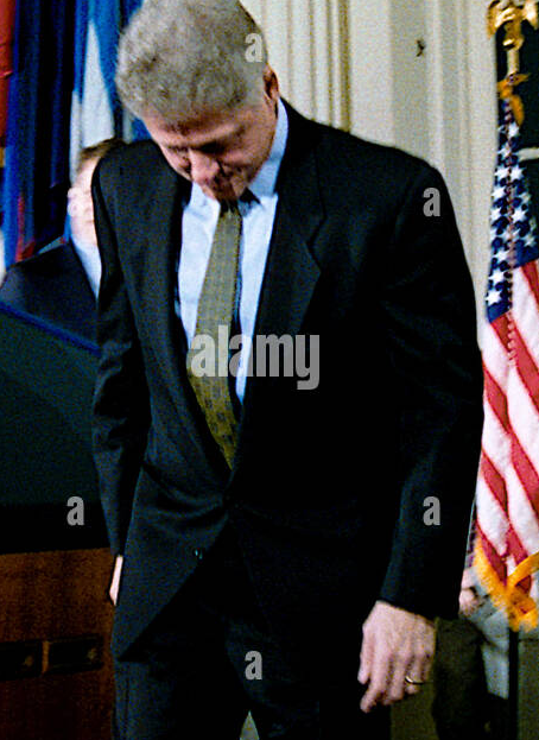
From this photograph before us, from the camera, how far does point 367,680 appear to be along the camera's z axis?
5.28 ft

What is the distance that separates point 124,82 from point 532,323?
2.44 metres

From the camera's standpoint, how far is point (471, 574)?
12.7 ft

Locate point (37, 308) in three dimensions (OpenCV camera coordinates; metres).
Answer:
(-0.56, -0.15, 3.46)

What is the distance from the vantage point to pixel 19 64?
521cm

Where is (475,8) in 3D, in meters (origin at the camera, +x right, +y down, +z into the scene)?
(0.73, -1.27, 5.06)

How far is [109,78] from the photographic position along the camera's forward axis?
5040 mm

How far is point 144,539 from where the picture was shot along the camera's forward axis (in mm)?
1760

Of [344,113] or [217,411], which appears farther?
[344,113]

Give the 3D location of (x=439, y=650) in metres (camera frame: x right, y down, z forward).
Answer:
(0.58, 0.96, 4.86)

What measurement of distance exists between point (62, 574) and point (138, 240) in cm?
58

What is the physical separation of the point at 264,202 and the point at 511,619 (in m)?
2.37

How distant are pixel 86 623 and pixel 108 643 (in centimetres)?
6

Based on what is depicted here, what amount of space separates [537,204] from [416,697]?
5.87 ft

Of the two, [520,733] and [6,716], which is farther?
[520,733]

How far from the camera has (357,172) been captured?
1701 millimetres

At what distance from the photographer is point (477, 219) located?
497 centimetres

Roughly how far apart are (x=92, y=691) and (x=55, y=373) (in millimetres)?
490

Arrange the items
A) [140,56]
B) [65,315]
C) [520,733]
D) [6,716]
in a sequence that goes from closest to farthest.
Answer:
1. [140,56]
2. [6,716]
3. [65,315]
4. [520,733]

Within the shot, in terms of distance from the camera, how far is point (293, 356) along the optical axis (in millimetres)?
1659

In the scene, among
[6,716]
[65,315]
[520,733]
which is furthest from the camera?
[520,733]

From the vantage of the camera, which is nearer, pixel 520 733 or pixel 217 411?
pixel 217 411

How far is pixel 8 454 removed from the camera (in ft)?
6.57
